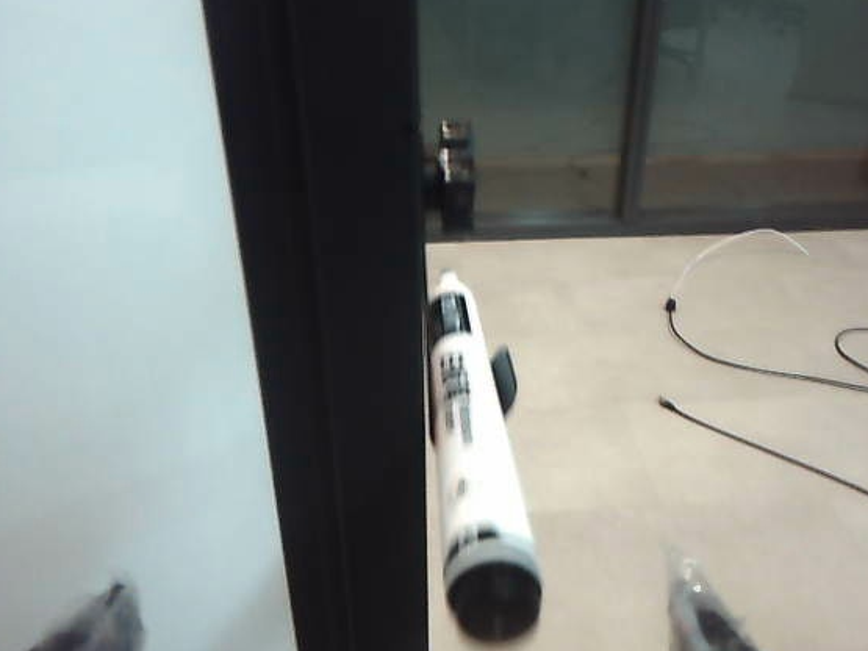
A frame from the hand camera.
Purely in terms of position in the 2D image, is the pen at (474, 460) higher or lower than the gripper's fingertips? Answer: Higher.
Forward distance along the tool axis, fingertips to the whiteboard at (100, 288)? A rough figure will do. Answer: 0.06 m.
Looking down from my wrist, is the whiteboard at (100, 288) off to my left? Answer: Yes.
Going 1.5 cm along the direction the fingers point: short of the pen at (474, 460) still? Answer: Yes.
